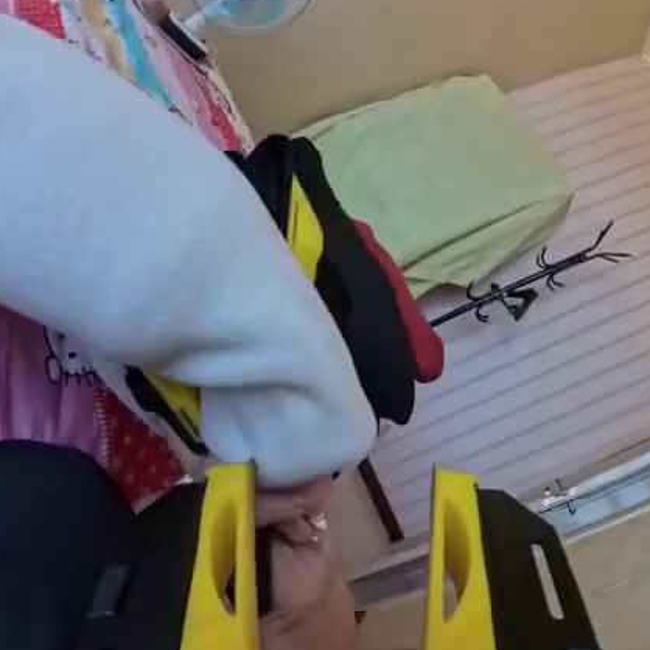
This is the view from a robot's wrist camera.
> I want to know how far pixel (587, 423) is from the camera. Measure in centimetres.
Roughly 202.2 cm
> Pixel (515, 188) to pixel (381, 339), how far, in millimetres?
Roughly 1882 mm
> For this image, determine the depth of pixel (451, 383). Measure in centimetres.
Roughly 228.7 cm
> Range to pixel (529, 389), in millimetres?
Roughly 2156 mm
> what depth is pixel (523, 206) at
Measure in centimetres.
Roughly 199.0 cm
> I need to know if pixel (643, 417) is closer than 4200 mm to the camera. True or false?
True
